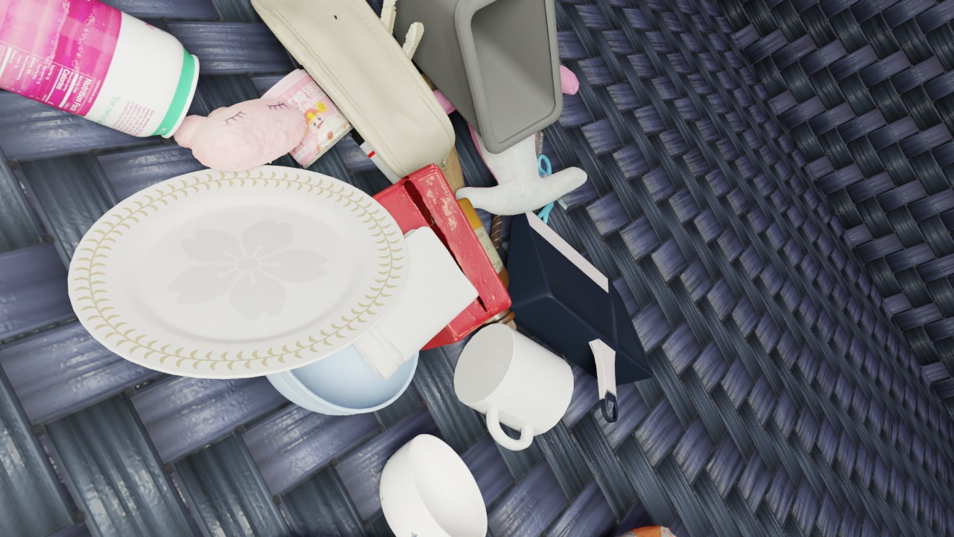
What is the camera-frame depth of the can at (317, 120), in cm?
67.9
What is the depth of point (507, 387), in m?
0.669
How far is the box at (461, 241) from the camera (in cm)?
66.3
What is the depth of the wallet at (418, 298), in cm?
57.1
